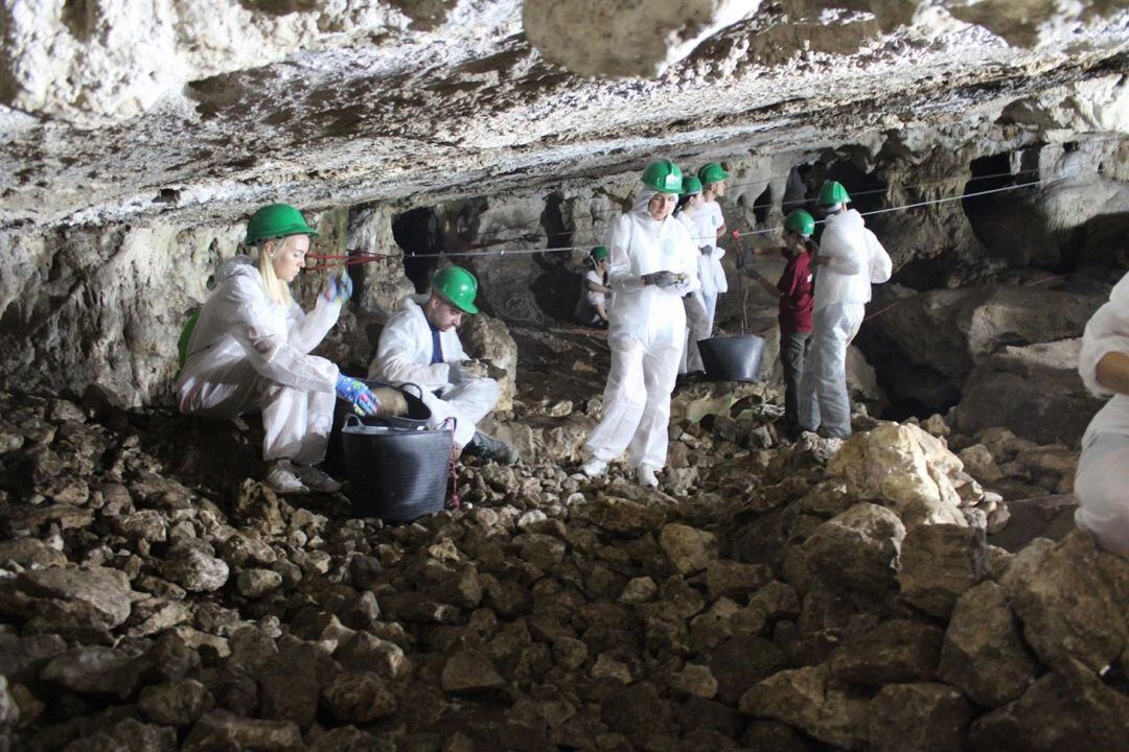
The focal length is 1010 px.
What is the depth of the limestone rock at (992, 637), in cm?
243.0
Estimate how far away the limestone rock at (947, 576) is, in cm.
274.8
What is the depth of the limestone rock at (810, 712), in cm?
251.4
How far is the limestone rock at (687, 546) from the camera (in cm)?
361.3
